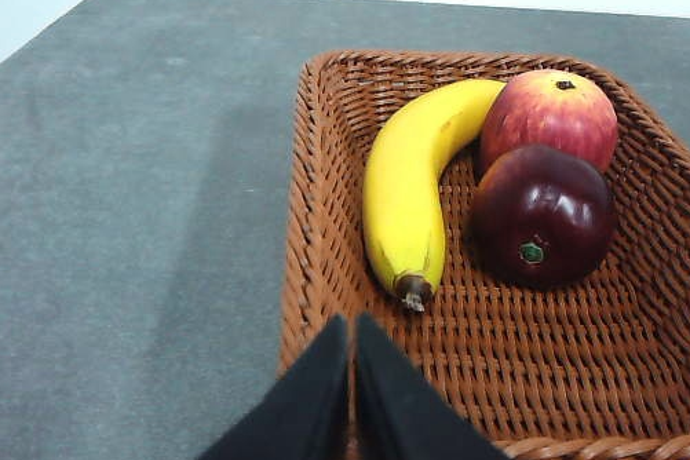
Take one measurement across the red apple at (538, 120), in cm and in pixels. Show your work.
True span: about 6.6 cm
Edge pixels: (485, 122), (616, 119)
Span in pixels = sqrt((616 - 485)^2 + (122 - 119)^2) = 131 px
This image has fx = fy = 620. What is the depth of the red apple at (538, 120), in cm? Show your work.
Depth = focal length * true span / span in pixels = 620 * 6.6 / 131 = 31.2 cm
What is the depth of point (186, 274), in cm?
30.1
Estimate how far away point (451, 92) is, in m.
0.362
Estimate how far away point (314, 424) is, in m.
0.083
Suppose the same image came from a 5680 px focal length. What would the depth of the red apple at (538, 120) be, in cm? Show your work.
Depth = focal length * true span / span in pixels = 5680 * 6.6 / 131 = 286.2 cm
